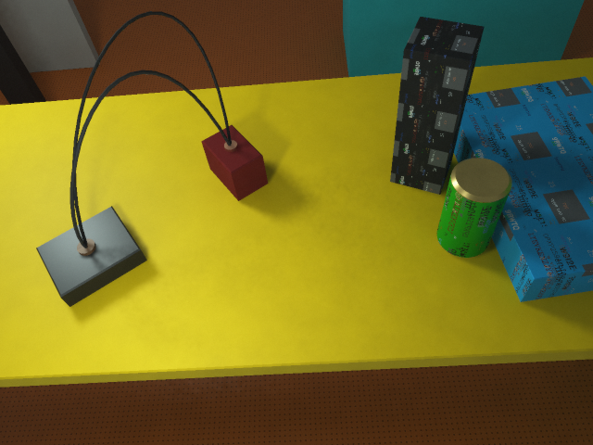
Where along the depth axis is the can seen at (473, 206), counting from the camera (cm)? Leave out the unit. 56.8
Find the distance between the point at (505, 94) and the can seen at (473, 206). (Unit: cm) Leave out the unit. 26.9
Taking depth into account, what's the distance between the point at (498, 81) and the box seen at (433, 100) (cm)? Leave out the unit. 31.8
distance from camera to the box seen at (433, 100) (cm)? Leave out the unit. 59.6
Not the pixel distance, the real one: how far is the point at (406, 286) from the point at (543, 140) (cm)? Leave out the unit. 27.6
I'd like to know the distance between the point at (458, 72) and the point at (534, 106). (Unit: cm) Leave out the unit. 23.7
